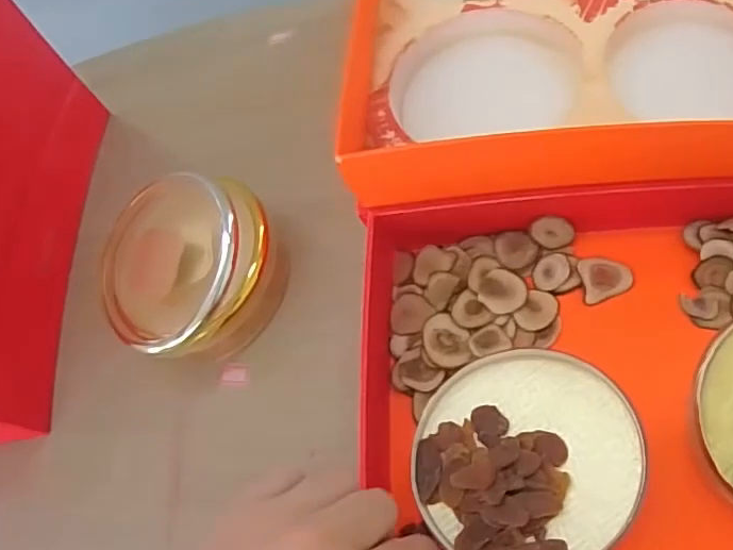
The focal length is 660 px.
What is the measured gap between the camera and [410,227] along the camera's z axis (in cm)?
42.0

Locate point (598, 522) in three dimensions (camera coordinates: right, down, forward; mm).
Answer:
(107, 117, 281)

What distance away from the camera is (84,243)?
1.713ft

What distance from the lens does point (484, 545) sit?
0.966 feet

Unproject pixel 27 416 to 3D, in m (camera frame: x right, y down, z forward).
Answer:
(-0.274, 0.095, 0.462)

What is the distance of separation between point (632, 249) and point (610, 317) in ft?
0.151

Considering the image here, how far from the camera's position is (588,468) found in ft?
0.958

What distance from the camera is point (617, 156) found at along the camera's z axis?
333 mm

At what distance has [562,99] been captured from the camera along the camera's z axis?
36.8cm

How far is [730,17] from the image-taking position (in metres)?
0.357

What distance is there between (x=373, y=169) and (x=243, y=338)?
13.8cm

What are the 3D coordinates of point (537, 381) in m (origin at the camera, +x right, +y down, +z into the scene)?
(0.086, 0.053, 0.320)

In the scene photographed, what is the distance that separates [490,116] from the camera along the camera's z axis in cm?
37.4

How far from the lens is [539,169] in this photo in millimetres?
349
